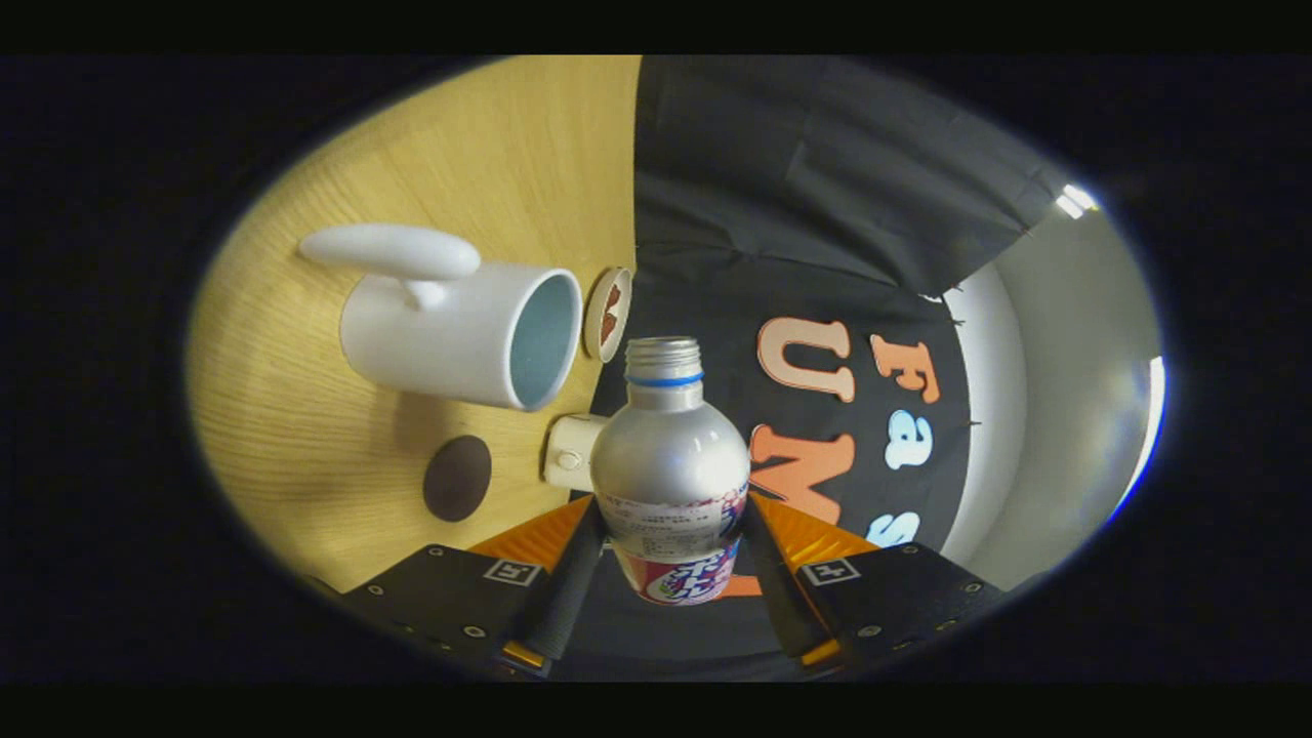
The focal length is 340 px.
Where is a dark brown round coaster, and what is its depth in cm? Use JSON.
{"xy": [457, 478], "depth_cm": 22.1}
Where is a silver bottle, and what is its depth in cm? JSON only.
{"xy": [671, 465], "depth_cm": 10.6}
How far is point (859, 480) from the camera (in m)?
0.615
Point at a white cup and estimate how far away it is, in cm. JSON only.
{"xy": [451, 333], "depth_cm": 9.3}
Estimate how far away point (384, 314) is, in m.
0.089
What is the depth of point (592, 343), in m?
0.465
